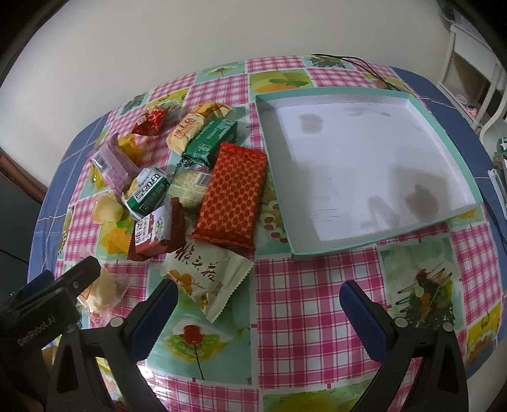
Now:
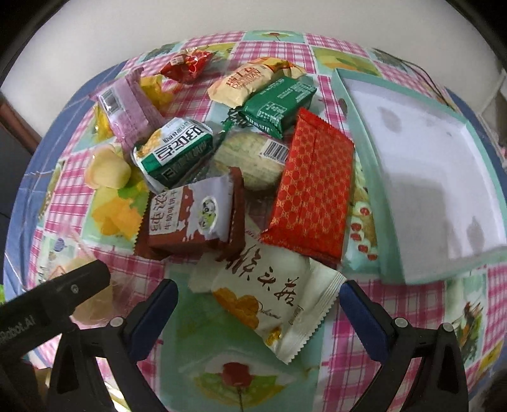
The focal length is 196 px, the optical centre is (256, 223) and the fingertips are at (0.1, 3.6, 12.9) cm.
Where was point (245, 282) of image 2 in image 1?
[185, 265]
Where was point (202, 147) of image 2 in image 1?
[161, 187]
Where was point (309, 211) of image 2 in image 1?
[221, 215]
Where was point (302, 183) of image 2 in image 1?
[217, 198]
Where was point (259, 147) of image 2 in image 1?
[194, 180]
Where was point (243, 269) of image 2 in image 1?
[184, 257]
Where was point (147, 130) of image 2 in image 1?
[128, 179]
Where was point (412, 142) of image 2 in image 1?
[335, 136]
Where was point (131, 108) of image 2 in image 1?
[115, 166]
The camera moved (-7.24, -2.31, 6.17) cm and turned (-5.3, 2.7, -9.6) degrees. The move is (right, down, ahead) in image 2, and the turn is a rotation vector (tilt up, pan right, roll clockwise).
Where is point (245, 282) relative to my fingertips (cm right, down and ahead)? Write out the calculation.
In image 1: (185, 265)
Lens distortion: too large to triangulate
Estimated depth ≈ 10.9 cm
Right of the camera = (x − centre x) × depth / focal length = (245 − 256) × 10.9 / 196 = -0.6 cm
Down from the camera = (y − centre y) × depth / focal length = (282 − 223) × 10.9 / 196 = 3.3 cm
From the fingertips = (right, down, depth) − fingertips = (-0.6, 3.3, 10.9) − (0.1, 3.6, 12.9) = (-0.7, -0.3, -2.0) cm
If I closed now, would that point be between the fingertips? yes
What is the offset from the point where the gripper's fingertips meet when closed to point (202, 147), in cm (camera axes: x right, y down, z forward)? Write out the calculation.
In image 1: (161, 187)
Lens distortion: too large to triangulate
Estimated depth ≈ 14.0 cm
Right of the camera ≈ -4.2 cm
Down from the camera ≈ -5.9 cm
From the fingertips = (right, down, depth) − fingertips = (-4.2, -5.9, 14.0) − (0.1, 3.6, 12.9) = (-4.3, -9.5, 1.1) cm
If I closed now, would that point be between the fingertips? no
